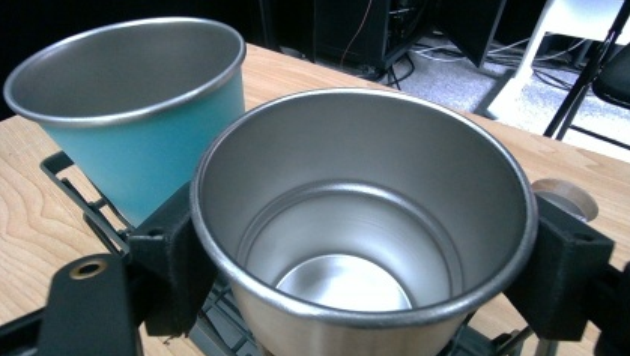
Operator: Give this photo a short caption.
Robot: Metal cup between gripper jaws
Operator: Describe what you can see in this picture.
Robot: A silver metal cup sits between the black jaws of a gripper, and a teal cup with a metal rim stands to its left next to a dark wire rack. They are over a light wood-look table. Behind it are dark equipment, loose cables on the floor and part of a chair.
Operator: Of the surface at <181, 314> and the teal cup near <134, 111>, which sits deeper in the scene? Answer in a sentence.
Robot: The teal cup near <134, 111> sits farther back.
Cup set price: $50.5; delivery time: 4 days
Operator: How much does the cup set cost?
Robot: The cup set costs $50.5.
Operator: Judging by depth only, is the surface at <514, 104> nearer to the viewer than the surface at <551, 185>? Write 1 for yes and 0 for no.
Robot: 0
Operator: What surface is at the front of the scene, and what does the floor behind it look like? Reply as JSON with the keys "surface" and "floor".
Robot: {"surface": "light wood-look tabletop", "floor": "speckled grey"}
